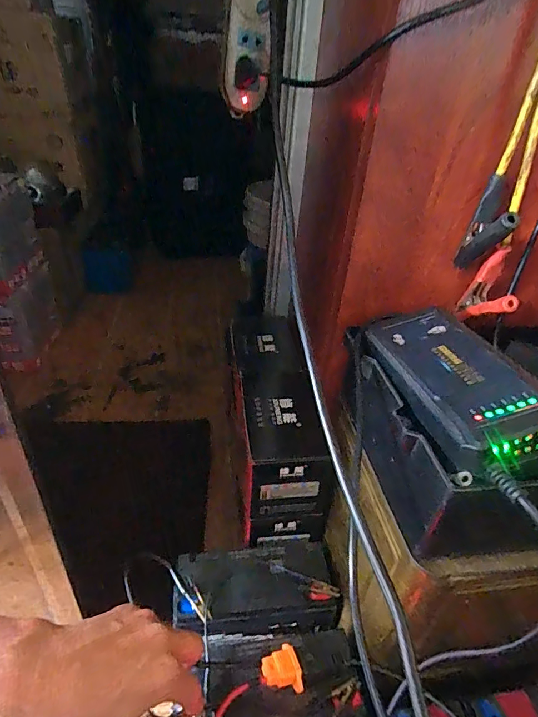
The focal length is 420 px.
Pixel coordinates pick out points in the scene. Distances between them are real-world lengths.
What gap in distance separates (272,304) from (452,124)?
402mm

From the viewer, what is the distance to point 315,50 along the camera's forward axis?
511mm

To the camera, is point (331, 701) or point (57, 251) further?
point (57, 251)

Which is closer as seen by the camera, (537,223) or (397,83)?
(397,83)

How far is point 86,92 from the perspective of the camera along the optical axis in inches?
34.42

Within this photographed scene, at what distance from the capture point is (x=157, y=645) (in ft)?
1.044

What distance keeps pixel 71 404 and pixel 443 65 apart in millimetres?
869

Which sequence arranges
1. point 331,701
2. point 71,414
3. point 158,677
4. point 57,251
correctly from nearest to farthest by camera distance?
point 158,677 → point 331,701 → point 71,414 → point 57,251

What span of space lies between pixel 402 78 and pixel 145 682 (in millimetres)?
484

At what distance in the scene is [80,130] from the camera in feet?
3.142

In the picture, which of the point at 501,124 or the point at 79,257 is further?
the point at 79,257

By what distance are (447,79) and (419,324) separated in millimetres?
199

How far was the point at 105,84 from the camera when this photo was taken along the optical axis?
0.901m

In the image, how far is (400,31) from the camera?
12.25 inches

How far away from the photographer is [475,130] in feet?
1.176

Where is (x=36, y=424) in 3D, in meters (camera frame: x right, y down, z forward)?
(-0.464, 0.132, 0.846)

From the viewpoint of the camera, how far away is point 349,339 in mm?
421

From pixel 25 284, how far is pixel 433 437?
896 millimetres

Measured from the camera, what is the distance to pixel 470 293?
1.442 feet

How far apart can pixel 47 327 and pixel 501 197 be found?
97.4 cm

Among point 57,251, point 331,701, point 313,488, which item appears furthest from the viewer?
point 57,251

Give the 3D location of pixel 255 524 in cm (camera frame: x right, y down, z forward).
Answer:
(-1.7, 20.2, 51.4)

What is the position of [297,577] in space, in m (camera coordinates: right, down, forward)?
(0.033, 0.250, 0.485)
